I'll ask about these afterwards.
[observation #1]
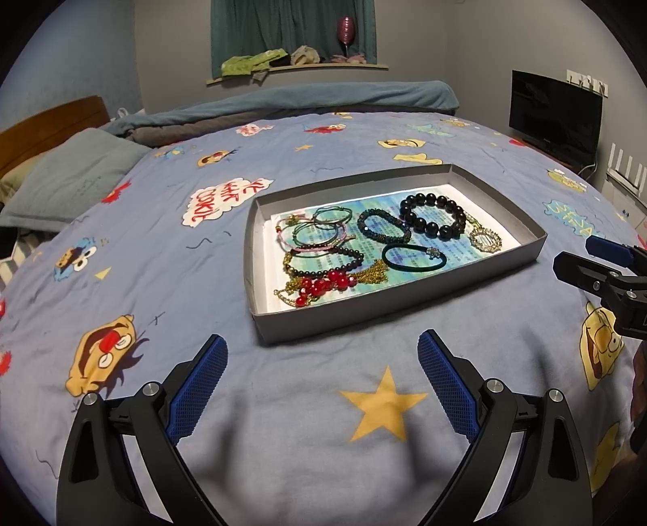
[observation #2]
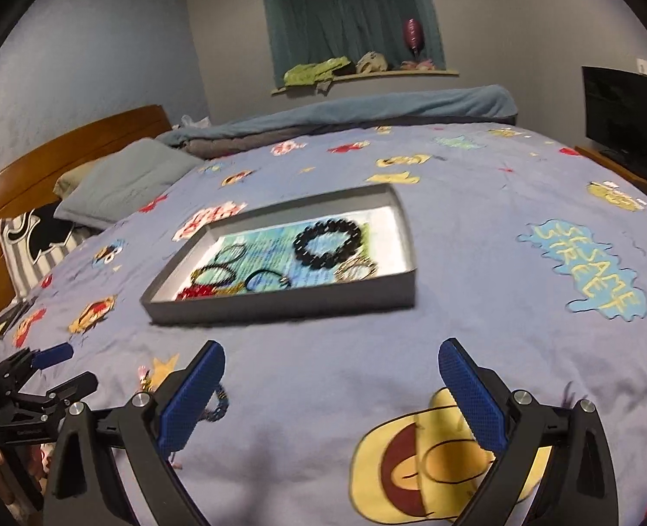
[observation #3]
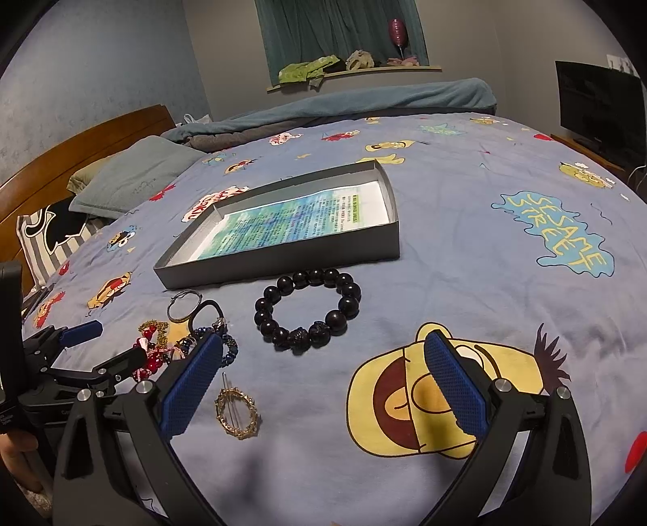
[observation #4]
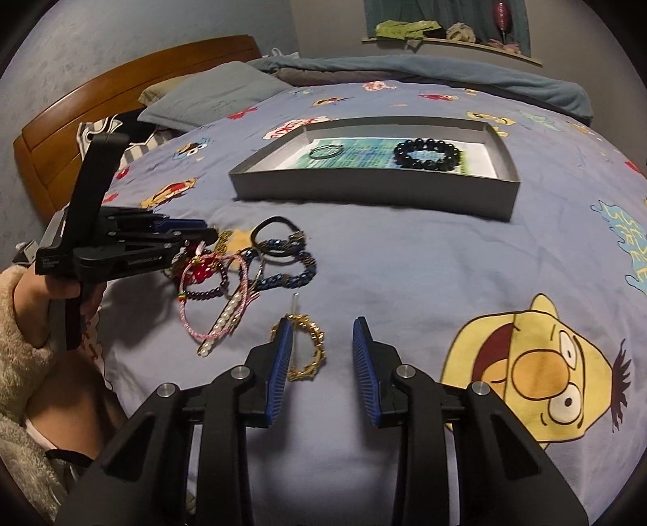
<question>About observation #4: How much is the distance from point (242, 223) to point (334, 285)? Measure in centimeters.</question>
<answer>12.8</answer>
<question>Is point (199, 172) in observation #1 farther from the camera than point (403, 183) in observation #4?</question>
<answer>yes</answer>
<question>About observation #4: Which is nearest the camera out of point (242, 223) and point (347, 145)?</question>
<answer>point (242, 223)</answer>
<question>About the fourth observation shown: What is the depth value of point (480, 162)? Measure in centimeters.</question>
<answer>22.8</answer>
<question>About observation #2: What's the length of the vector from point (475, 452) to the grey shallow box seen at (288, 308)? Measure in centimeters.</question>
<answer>17.2</answer>
